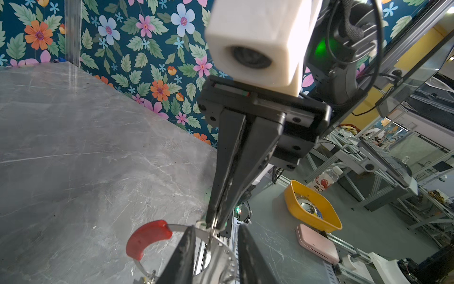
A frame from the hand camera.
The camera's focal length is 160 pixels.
[request] What is the distance between the camera and the pink case?
[reply] 0.567 m
[request] What's the physical length of the pink case?
[reply] 0.169 m
